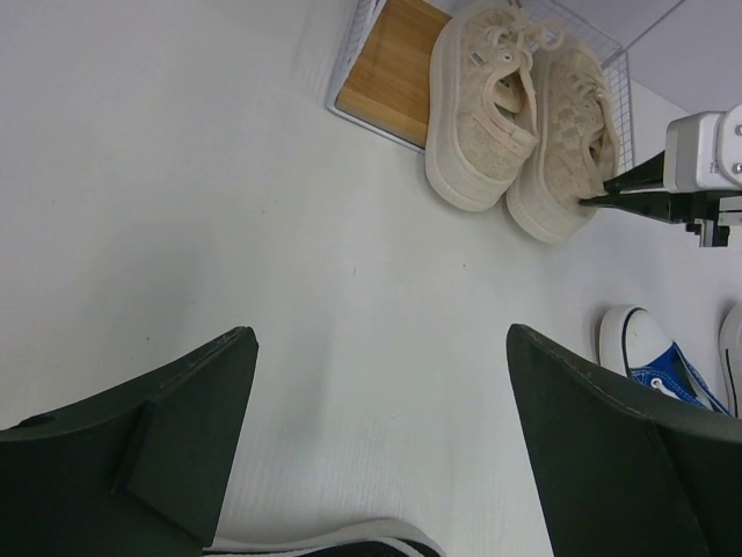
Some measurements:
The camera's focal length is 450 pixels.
Is it false that the blue shoe located at (638, 351) sits right of the photo's centre?
=> no
Turning the picture 90 degrees clockwise into portrait, which half would hold the beige shoe located at (575, 157), the bottom or top?
=> bottom
If the camera focused exactly on the black-and-white sneaker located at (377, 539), would the blue shoe located at (638, 351) be blurred because it lies in front of the focus or behind the focus?
=> behind the focus
If you flipped this picture across its horizontal axis, on which side of the black-and-white sneaker would the blue shoe located at (638, 351) be: left or right?
=> right
If you swept your gaze across the photo from one side edge to the other, which edge, right or left, should you start from to reach the beige shoe located at (575, 157) as early as possible?
=> right
If a waterline drawn on the image rose steadily from its bottom edge, which of the black-and-white sneaker or the white sole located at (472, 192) would it reach first?
=> the black-and-white sneaker
